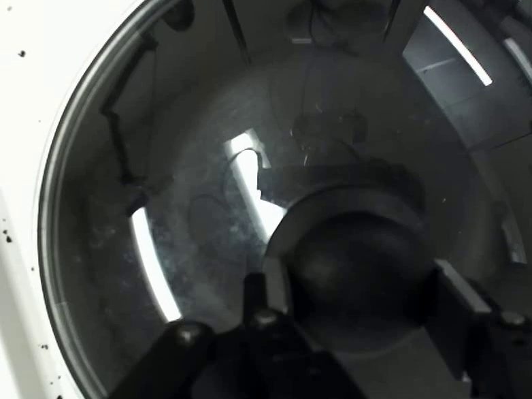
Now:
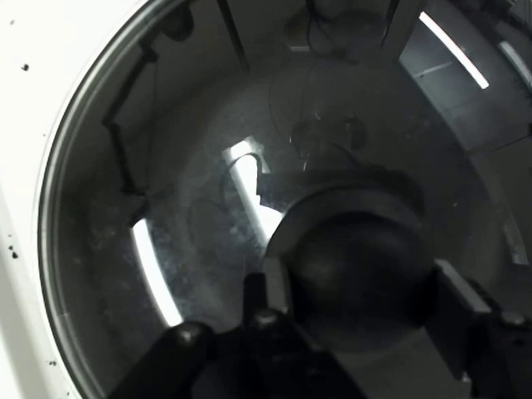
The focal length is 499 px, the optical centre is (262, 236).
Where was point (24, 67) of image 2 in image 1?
[22, 53]
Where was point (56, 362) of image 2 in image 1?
[48, 347]
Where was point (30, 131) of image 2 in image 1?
[26, 117]
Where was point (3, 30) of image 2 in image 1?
[0, 17]
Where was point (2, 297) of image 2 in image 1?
out of view
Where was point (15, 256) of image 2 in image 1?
[9, 240]
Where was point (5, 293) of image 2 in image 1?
out of view
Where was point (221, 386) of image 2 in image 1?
on the gripper
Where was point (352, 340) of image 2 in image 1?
moved
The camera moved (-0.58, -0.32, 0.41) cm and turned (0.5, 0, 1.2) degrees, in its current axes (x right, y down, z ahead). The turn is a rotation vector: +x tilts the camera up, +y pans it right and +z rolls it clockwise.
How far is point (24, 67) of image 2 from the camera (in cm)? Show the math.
Same point in image 1: (22, 53)
Lens distortion: small
Without the rotation = (22, 53) rotated by (-0.5, 0, -1.2) degrees = (19, 63)
Shift in x = 19 - 24 = -5 px, too small to triangulate
Estimated depth ≈ 30.1 cm
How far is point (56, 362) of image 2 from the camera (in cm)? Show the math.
Same point in image 1: (48, 347)
Lens distortion: small
Without the rotation = (48, 347) rotated by (-0.5, 0, -1.2) degrees = (50, 356)
Shift in x = 50 - 56 = -6 px, too small to triangulate
Estimated depth ≈ 34.4 cm
